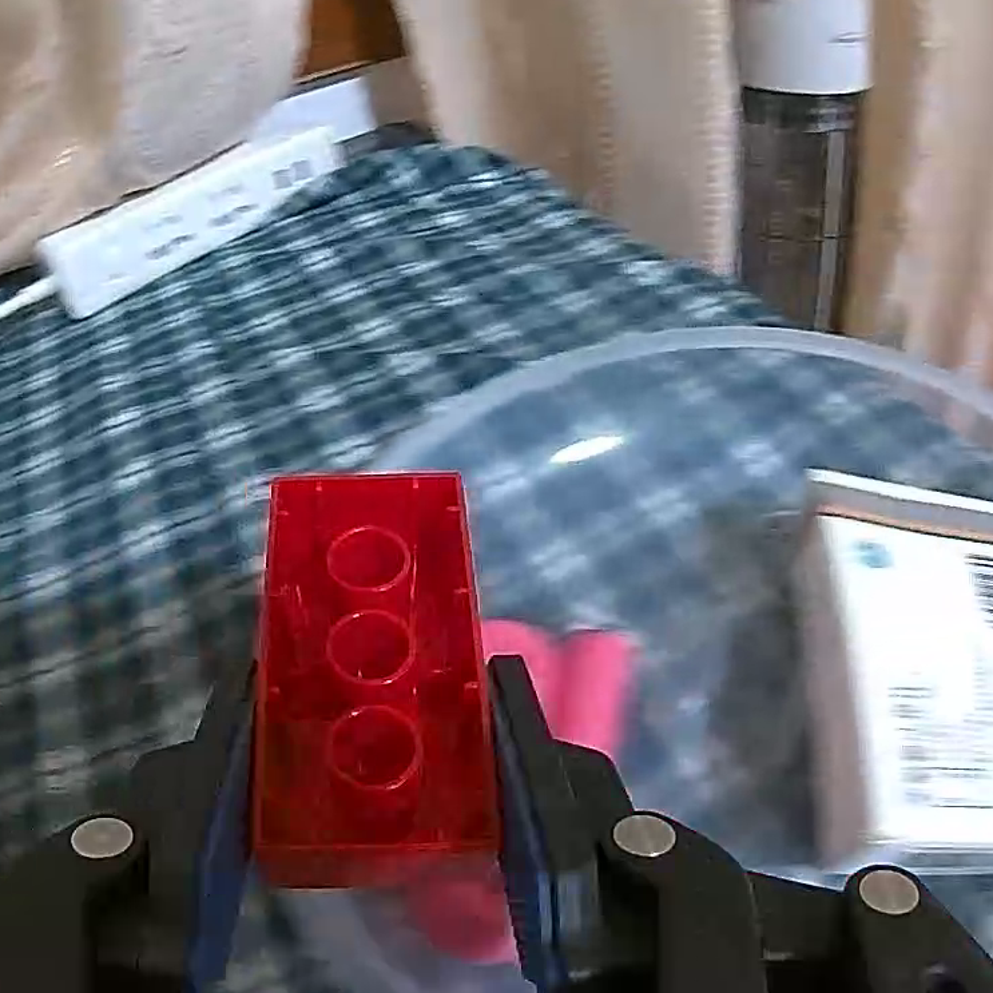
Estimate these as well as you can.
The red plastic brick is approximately 0.031m in width.
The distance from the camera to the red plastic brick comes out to 0.101m.
